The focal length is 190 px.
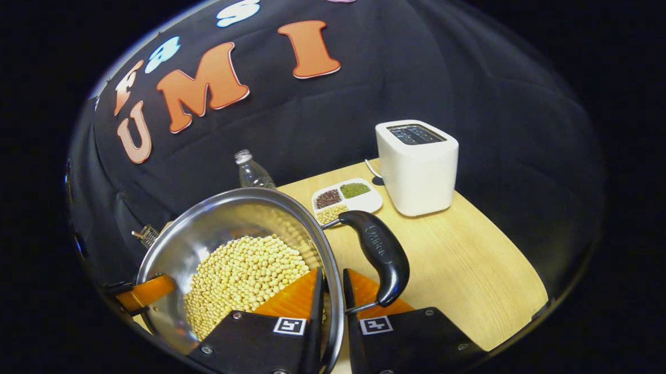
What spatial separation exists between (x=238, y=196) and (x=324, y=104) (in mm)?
485

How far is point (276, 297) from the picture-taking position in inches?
3.34

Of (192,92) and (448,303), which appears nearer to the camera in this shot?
(448,303)

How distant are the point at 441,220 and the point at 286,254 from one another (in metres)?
0.292

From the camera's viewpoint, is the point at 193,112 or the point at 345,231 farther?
the point at 193,112

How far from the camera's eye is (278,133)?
56.7cm

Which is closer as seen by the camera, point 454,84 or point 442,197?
point 442,197

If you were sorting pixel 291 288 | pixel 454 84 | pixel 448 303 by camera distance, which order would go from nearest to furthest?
pixel 291 288, pixel 448 303, pixel 454 84

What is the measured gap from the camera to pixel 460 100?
0.475 meters

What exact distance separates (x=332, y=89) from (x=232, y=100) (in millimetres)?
332

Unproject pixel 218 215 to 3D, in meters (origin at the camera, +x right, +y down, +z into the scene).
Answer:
(-0.140, 0.038, 0.186)

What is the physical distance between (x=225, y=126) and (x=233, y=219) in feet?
1.602

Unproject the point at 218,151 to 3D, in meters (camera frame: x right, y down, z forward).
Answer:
(-0.412, -0.149, 0.548)

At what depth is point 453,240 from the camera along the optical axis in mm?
255

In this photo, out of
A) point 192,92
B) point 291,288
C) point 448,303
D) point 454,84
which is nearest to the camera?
point 291,288

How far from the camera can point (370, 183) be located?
1.559 feet

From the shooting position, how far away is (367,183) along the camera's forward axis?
45.6 centimetres

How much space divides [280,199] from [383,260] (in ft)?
0.359

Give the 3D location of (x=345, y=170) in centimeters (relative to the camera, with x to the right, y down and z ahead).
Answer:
(3.9, -6.0, 57.5)

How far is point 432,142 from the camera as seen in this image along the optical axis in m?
0.268

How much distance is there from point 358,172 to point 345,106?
0.262m

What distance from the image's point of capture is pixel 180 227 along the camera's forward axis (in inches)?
6.56

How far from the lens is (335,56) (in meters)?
0.444
